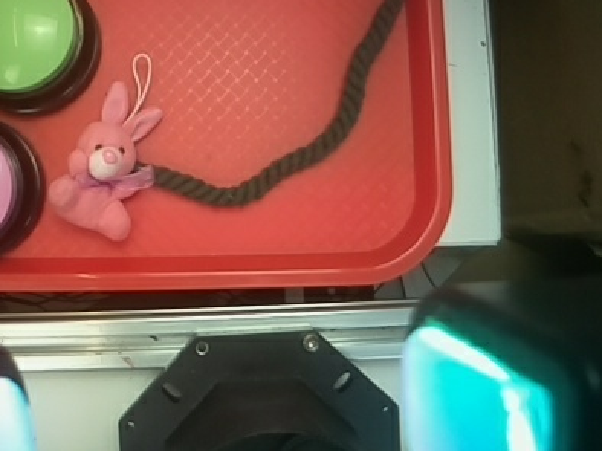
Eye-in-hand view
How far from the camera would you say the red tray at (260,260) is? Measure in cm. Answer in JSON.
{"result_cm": 30.7}
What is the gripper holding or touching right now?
Nothing
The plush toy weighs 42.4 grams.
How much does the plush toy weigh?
The plush toy weighs 42.4 grams.
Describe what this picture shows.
A small pink plush bunny, a dark twisted rope and two round buttons are on a red tray, with parts of a robot gripper visible along the bottom.
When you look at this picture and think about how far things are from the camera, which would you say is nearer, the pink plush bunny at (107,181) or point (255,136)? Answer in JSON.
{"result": "pink plush bunny at (107,181)"}
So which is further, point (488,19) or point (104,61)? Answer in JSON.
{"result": "point (488,19)"}
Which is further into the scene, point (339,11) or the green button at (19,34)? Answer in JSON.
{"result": "point (339,11)"}
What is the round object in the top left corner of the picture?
A green button with a black base
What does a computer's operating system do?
It manages the computer's hardware and lets other programs run on it.
